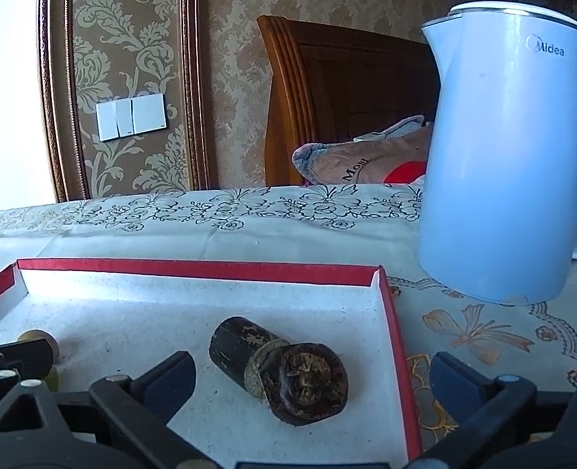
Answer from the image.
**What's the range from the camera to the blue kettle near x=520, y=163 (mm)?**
That's 248 millimetres.

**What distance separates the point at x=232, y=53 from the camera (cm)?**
Maybe 107 centimetres.

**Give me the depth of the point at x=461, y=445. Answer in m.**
0.06 metres from the camera.

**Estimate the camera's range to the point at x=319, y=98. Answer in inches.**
It's roughly 46 inches from the lens.

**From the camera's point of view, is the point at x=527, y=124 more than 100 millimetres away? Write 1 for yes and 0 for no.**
1

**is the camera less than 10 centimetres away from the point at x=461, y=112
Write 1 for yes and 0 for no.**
0

